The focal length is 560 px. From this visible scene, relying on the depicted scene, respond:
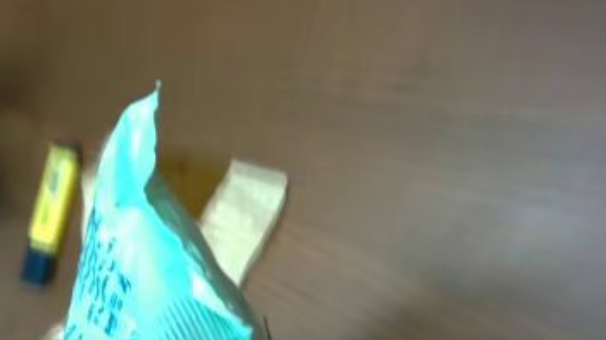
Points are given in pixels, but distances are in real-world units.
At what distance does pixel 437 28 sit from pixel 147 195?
0.307 m

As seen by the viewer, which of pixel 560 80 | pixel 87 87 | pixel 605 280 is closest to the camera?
pixel 605 280

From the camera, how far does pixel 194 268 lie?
87 millimetres

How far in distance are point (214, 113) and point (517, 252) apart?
0.709 ft

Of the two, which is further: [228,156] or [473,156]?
[228,156]

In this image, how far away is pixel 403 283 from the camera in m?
0.343

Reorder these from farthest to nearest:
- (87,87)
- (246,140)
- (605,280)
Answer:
(87,87) → (246,140) → (605,280)

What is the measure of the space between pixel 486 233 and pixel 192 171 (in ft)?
0.649

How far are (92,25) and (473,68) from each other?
306 mm

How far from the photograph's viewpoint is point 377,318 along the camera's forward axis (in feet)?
1.128

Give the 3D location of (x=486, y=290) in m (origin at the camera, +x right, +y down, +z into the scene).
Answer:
(0.101, 0.068, 0.329)

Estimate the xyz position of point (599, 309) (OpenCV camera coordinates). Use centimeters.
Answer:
(15.1, 7.3, 31.2)

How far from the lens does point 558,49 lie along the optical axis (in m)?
0.344

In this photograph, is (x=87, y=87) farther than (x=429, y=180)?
Yes

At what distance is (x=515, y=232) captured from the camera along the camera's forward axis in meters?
0.331

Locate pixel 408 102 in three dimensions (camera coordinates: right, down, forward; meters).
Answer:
(0.063, -0.041, 0.364)

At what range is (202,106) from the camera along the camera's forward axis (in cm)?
41.1

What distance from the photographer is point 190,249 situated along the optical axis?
0.091 m

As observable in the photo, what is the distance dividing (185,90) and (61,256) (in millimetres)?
167

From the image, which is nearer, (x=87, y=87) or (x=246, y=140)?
(x=246, y=140)

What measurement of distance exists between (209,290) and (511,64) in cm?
30.8

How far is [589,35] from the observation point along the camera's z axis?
1.117ft

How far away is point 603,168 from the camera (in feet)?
1.066
